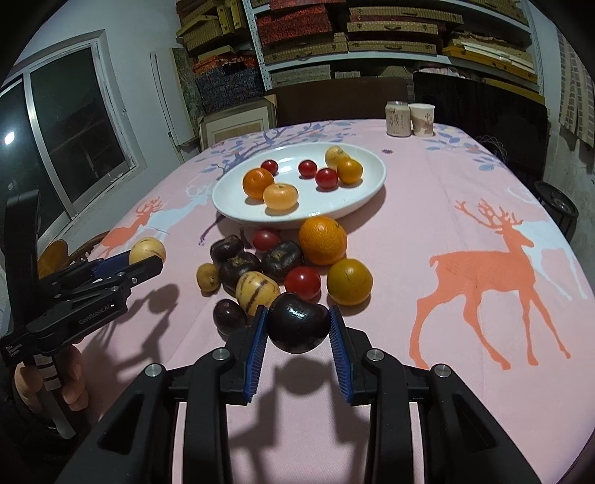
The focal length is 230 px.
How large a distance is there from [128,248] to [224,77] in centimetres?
162.9

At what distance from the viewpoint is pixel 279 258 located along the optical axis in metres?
0.216

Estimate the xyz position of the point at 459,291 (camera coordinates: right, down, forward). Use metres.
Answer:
(0.144, 0.034, 0.168)

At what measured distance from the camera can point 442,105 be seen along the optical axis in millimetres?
895

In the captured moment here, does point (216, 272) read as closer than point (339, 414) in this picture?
No

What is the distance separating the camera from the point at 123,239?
0.351 meters

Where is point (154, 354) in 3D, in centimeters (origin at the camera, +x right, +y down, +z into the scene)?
(-14.0, 9.8, 17.4)

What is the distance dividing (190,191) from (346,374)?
1.570ft

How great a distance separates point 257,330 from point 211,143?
69.14 inches

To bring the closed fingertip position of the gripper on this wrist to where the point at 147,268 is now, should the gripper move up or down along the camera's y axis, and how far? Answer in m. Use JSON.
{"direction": "up", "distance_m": 0.024}

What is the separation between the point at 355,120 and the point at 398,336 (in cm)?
68.5

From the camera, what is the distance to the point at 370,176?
0.312 m

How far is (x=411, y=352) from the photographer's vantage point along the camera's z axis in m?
0.143

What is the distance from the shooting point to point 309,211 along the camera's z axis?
0.285 m

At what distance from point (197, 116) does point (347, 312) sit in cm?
191.9

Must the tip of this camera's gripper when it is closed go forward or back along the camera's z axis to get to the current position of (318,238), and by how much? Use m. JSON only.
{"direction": "forward", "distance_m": 0.073}

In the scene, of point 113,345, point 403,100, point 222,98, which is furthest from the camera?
point 222,98

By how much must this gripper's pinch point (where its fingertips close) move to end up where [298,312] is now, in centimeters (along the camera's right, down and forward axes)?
(-0.1, -0.7, -1.8)

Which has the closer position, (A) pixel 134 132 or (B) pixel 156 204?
(B) pixel 156 204

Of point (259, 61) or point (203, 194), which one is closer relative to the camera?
point (203, 194)

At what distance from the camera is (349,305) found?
173 millimetres

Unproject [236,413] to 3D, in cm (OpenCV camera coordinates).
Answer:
(-4.6, 11.5, 13.2)

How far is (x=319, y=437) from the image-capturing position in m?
0.113

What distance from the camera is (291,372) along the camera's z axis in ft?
0.500

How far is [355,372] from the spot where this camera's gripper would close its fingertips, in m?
0.063

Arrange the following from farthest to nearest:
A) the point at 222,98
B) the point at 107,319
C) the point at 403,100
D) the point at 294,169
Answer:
the point at 222,98 → the point at 403,100 → the point at 294,169 → the point at 107,319

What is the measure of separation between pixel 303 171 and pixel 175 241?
0.227 metres
